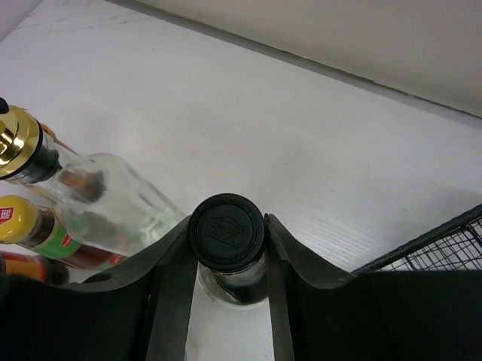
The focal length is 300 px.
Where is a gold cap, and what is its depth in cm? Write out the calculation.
Location: (19, 127)
Endpoints: (19, 108), (19, 168)
Size in pixels = 168 - 108 = 60 px
Real size ≈ 2.7 cm
Distance from the camera = focal length × real size / size in pixels = 300 × 2.7 / 60 = 13.5 cm
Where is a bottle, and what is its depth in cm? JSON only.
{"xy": [109, 208], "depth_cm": 19.0}
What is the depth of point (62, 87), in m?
0.488
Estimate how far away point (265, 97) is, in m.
0.435
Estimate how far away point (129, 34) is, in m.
0.514
